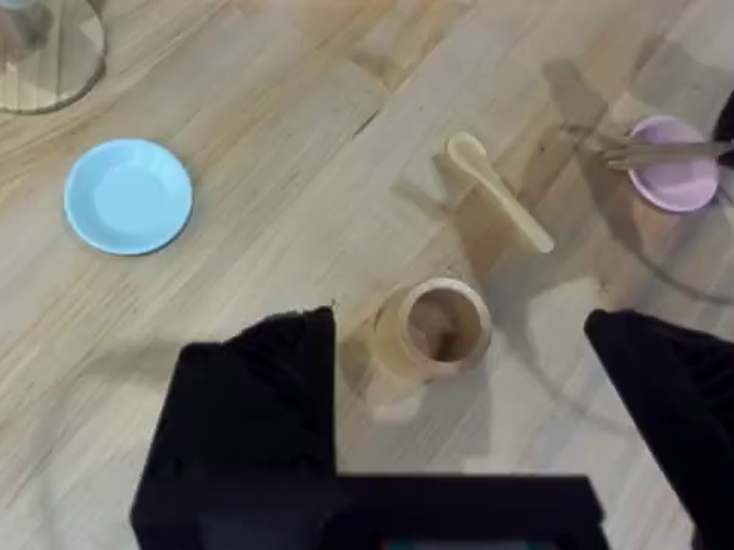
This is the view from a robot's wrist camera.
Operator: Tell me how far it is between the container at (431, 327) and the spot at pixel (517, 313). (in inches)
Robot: 2.7 in.
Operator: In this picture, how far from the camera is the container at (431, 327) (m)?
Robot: 0.376 m.
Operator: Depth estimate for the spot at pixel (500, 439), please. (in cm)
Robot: 37.8 cm.
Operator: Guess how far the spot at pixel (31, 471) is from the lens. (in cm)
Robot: 31.3 cm.
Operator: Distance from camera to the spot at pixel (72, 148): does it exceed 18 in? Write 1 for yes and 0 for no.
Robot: 0
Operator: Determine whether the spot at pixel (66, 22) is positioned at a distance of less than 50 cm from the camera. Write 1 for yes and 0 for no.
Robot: 1
